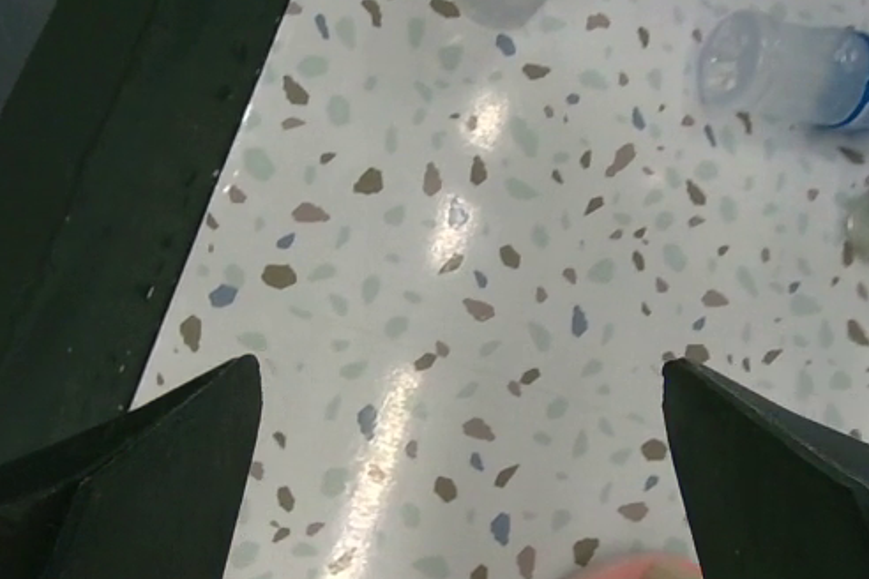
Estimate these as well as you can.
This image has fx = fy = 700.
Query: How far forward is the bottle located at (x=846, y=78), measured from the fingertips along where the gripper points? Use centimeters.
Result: About 32.2 cm.
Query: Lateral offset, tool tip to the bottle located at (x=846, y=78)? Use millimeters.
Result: 255 mm right.
